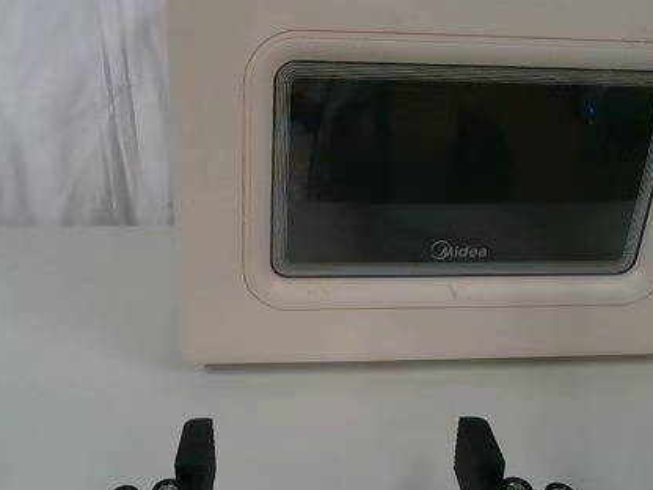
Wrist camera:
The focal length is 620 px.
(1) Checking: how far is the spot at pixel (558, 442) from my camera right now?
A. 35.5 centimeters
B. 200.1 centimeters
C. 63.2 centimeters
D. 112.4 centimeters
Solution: A.
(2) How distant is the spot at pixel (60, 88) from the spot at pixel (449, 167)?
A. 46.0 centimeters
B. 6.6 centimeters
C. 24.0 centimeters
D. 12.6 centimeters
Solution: A.
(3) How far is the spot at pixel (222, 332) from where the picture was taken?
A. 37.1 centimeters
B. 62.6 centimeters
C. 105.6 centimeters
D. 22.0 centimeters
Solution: A.
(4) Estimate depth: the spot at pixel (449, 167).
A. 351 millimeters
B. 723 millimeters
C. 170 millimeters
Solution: A.
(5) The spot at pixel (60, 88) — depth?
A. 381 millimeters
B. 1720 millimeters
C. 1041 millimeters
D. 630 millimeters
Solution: D.
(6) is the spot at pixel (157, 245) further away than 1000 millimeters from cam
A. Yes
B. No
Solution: B.
